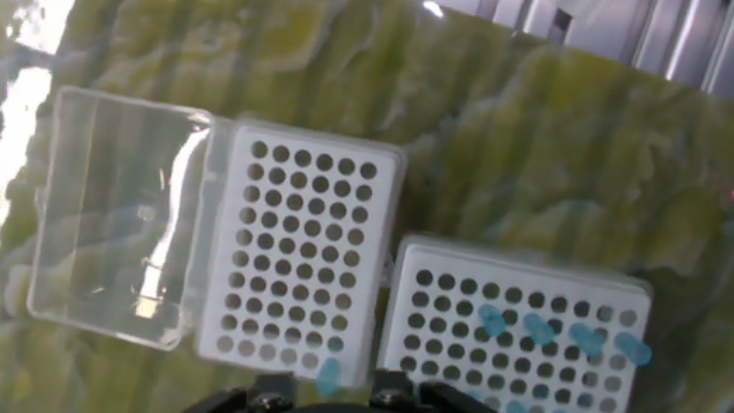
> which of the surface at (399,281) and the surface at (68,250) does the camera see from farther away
I'd go with the surface at (68,250).
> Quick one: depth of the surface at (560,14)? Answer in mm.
The surface at (560,14) sits about 337 mm away.
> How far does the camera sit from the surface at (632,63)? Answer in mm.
Its depth is about 339 mm.
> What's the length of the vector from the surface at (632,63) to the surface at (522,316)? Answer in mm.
Estimated: 151 mm.
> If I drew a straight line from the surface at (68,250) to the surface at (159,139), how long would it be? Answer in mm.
About 81 mm, straight-line.
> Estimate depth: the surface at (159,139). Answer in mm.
Estimated at 343 mm.
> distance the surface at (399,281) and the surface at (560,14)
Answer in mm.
roughly 166 mm
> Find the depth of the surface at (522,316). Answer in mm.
288 mm.
